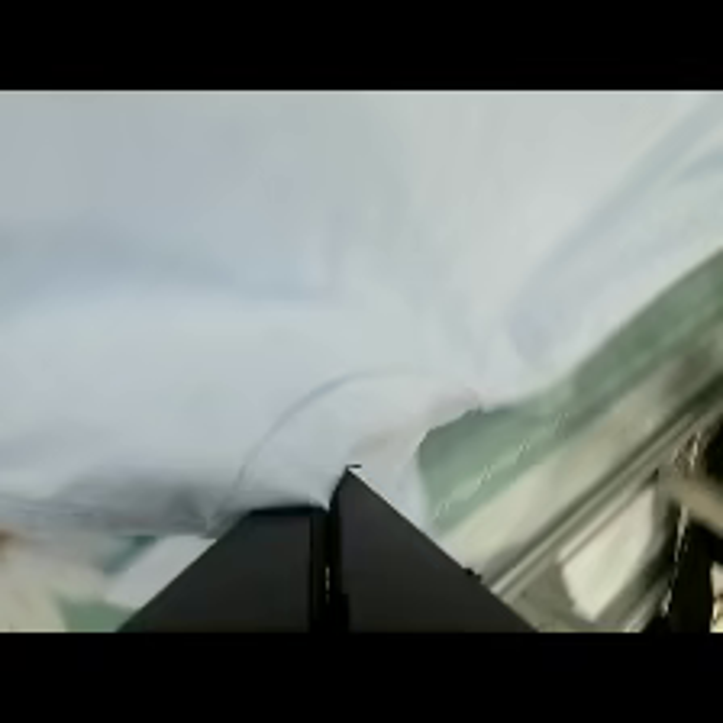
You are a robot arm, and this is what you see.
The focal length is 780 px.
Quick check: how far is the surface at (521, 601) from the surface at (663, 514) (mm)? No need to be exact. Answer: 202
What's the distance to the surface at (456, 482) from the camera position (mm)? No need to be exact. Answer: 396
Checking: how far is the surface at (614, 437) from my camera right now (mm)? No need to be exact. Answer: 512
Distance, the surface at (518, 456) to the surface at (505, 530) (mm)? No need to be exact. Answer: 45
Is the camera more than 1000 mm away from the surface at (505, 530)? (yes/no) Answer: no
